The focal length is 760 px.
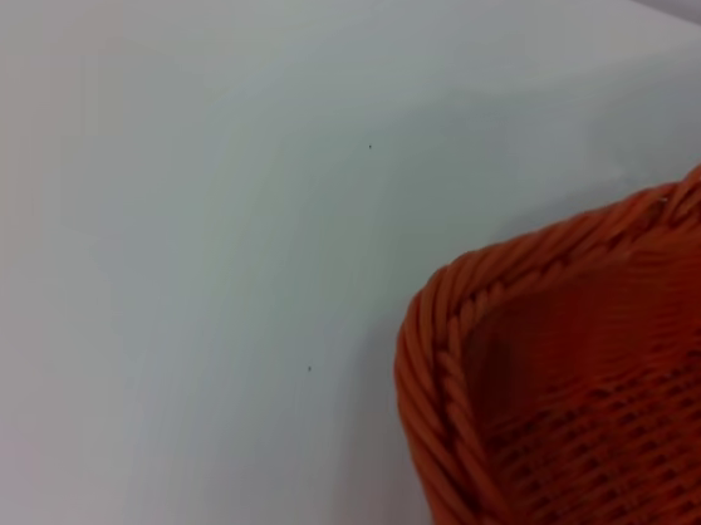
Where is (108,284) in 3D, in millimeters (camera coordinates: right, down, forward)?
(-77, 7, 247)

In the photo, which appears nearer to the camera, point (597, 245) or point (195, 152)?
point (597, 245)

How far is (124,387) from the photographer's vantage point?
0.234 meters

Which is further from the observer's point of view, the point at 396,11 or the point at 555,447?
the point at 396,11

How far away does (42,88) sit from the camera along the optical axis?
0.271 meters

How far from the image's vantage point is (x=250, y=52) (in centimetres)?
29.9

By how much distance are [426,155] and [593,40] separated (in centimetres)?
11.0

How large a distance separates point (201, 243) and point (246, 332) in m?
0.035

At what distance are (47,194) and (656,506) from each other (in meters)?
0.225

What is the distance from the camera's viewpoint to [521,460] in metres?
0.248

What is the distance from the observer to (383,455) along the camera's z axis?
24.5 centimetres

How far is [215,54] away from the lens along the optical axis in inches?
11.59

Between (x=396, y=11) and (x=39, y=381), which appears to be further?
(x=396, y=11)

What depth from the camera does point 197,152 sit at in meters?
0.275

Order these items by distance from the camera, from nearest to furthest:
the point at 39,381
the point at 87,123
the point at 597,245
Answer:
the point at 597,245, the point at 39,381, the point at 87,123

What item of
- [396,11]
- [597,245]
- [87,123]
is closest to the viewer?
[597,245]

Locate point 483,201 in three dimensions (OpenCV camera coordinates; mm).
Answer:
(51, -24, 296)

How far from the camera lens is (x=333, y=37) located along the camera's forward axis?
312 mm

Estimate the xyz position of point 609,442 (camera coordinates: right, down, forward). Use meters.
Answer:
(0.087, 0.061, 0.258)

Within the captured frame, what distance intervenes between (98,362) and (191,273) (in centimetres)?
4.1

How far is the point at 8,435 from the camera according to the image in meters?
0.221

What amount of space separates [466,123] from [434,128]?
0.015 m

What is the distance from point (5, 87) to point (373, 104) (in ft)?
0.433
